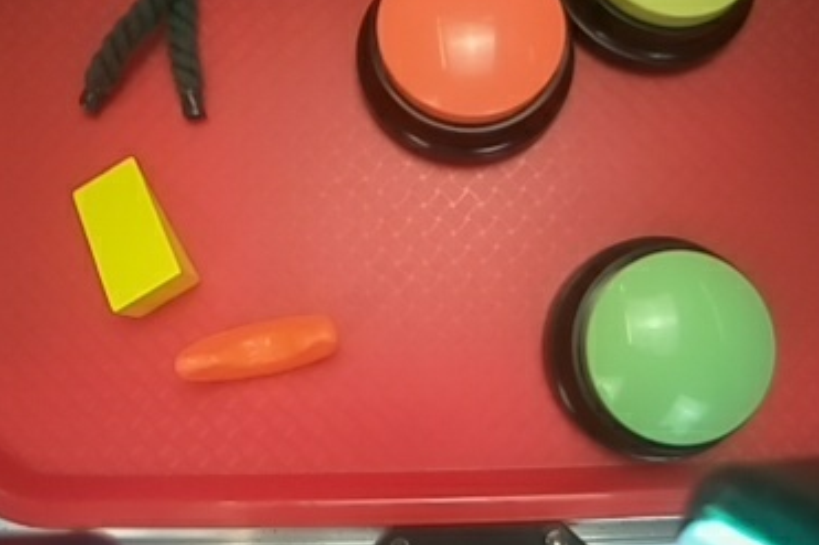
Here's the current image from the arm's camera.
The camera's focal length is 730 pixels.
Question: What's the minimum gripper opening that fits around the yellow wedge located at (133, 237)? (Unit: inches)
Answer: 1.3 inches

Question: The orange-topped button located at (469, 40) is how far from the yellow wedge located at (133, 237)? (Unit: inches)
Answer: 5.8 inches

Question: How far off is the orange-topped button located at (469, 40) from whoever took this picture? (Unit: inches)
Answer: 10.4 inches

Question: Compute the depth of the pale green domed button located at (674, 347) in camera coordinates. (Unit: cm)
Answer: 25.3 centimeters

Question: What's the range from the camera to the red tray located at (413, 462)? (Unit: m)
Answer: 0.286 meters

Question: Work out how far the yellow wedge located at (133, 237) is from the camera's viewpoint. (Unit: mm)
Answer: 278 millimeters

